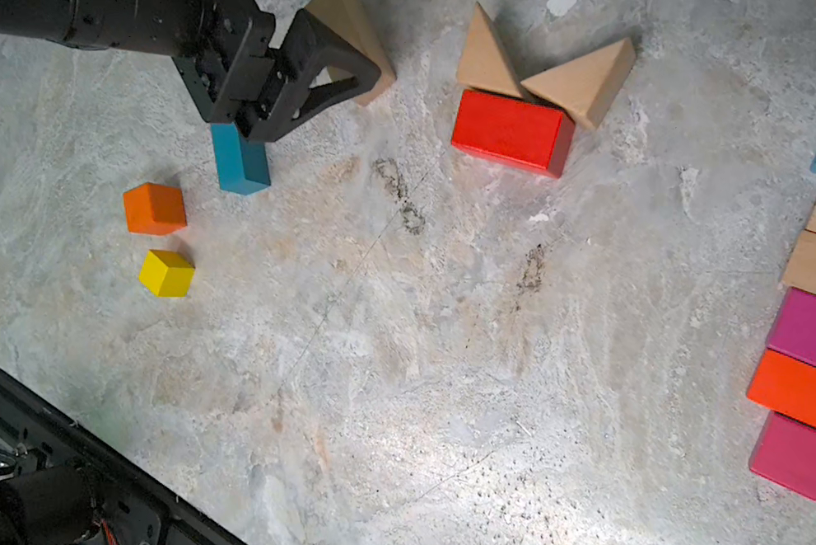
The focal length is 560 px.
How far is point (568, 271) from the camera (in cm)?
31.6
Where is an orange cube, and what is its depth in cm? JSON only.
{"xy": [800, 391], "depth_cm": 26.1}
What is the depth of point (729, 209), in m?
0.283
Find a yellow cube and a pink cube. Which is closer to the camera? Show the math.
Yellow cube: pixel (169, 271), depth ≈ 41.2 cm
Pink cube: pixel (795, 453), depth ≈ 26.2 cm
Comparison: 26.2 < 41.2
Closer to the camera: pink cube
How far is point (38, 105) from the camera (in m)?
0.502
